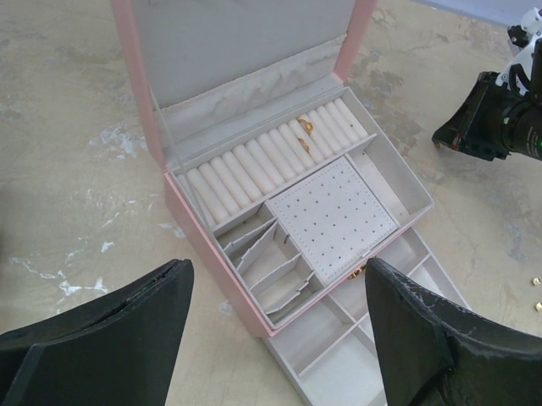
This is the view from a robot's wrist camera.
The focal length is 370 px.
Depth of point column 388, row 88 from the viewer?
53.9 centimetres.
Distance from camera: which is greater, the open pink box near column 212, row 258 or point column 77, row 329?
The open pink box near column 212, row 258.
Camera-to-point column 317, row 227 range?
34.9 centimetres.
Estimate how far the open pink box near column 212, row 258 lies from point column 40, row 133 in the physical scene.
22.7 centimetres.
